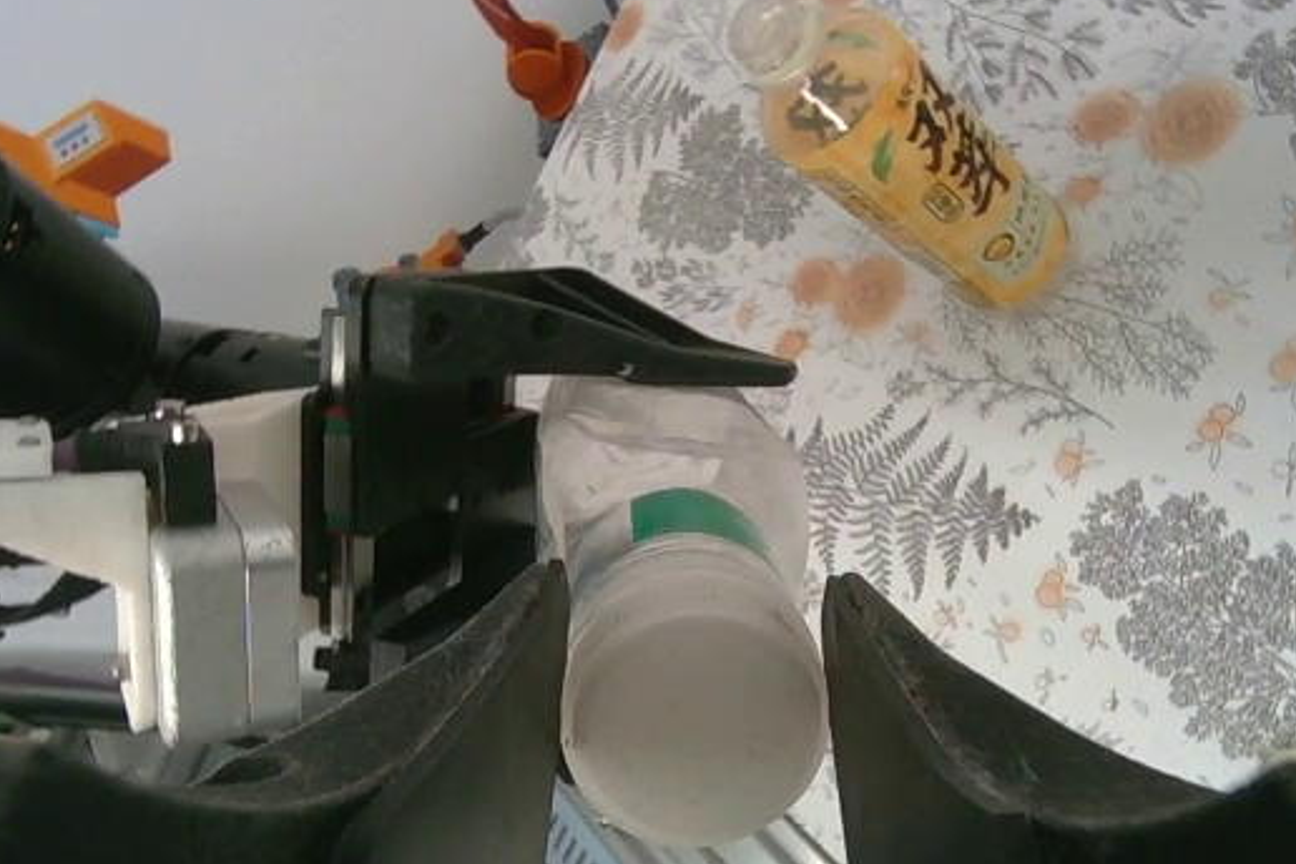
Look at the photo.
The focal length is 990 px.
Q1. Set the gripper width for the yellow-orange bottle: how wide is it (inches)? Number only.
A1. 2.2

Q2. How far does the yellow-orange bottle lie from the point of view of this shot (inches)? Number only.
A2. 13.6

